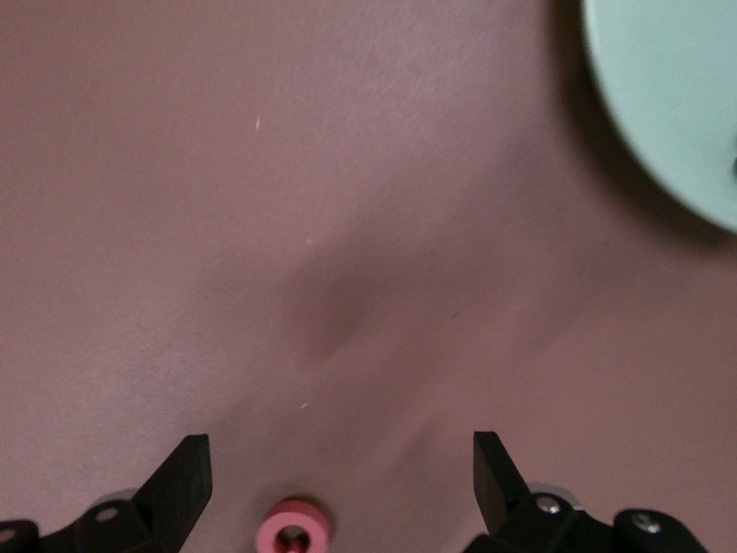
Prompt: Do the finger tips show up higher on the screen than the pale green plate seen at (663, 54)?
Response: no

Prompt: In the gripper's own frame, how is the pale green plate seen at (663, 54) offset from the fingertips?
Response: right: 13.0 cm / up: 14.8 cm / forward: 3.1 cm

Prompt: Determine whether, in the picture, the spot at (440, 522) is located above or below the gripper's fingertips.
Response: below

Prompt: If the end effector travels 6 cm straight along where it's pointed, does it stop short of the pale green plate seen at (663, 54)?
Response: no

